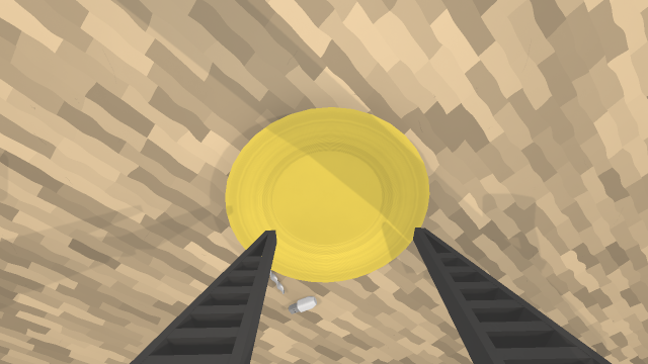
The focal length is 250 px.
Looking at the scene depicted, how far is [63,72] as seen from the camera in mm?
183

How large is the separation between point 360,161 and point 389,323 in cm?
23.6

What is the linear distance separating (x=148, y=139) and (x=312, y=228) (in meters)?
0.16

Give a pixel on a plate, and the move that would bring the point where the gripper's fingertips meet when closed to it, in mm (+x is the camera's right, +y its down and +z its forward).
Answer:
[328,193], offset (-5, -13, 120)

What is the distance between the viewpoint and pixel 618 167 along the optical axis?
24.2 centimetres

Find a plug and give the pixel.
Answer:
(303, 304)

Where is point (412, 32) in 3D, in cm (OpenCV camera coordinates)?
(6.4, -10.8, 18.3)

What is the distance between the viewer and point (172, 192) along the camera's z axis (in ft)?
0.76

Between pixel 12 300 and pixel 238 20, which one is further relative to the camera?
pixel 12 300

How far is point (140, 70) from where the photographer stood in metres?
0.18

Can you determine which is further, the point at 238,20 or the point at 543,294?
the point at 543,294

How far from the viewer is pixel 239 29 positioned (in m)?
0.18

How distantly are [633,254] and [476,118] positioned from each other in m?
0.28

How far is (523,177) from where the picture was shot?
0.793 feet

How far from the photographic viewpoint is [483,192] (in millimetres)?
247

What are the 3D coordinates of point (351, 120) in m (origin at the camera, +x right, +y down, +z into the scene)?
(0.021, -0.047, 0.193)

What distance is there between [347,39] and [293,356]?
1.281ft

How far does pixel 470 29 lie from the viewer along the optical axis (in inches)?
7.22
